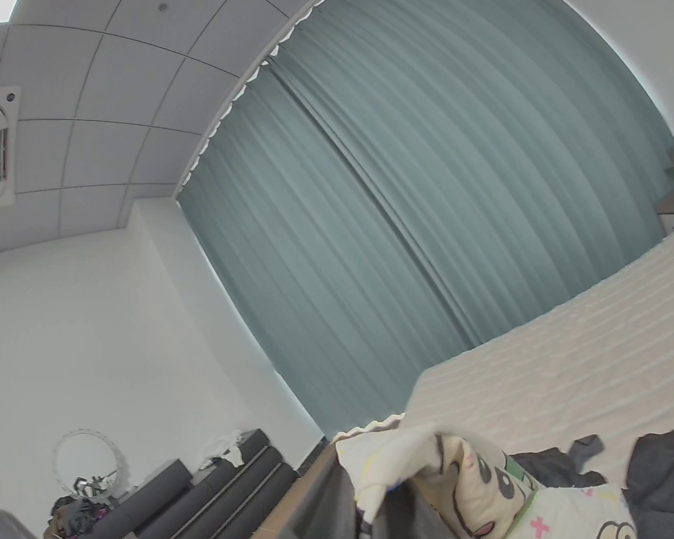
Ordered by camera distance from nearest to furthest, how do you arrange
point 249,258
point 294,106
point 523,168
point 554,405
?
1. point 554,405
2. point 523,168
3. point 294,106
4. point 249,258

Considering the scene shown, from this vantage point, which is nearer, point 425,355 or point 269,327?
point 425,355

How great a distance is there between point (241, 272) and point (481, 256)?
1.855m

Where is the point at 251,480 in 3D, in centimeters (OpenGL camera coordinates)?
(-64.7, -147.4, -145.1)

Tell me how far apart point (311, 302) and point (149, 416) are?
1.562 m

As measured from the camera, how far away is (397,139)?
1450 millimetres

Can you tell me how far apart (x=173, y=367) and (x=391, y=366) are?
5.967ft

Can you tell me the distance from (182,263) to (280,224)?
1.022 metres

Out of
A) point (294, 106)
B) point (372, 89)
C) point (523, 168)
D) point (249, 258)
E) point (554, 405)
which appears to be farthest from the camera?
point (249, 258)

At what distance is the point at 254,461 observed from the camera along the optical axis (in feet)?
5.141

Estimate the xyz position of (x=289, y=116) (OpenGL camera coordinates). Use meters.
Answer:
(-0.351, 1.108, -1.759)

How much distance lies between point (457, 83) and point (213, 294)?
2.393 meters

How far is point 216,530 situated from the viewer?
1068 mm

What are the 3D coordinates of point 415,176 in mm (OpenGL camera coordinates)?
(443, 541, -1438)

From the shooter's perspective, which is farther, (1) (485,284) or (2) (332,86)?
(2) (332,86)

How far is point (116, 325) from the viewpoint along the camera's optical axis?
1.778 meters

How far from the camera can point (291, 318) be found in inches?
80.34

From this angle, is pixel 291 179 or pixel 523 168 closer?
pixel 523 168

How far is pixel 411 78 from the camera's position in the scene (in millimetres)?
1344

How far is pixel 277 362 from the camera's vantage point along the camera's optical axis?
218.4 cm

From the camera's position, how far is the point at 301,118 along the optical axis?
1719 millimetres

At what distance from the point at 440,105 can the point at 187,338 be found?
2485 mm

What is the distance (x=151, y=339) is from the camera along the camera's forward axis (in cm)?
193.0
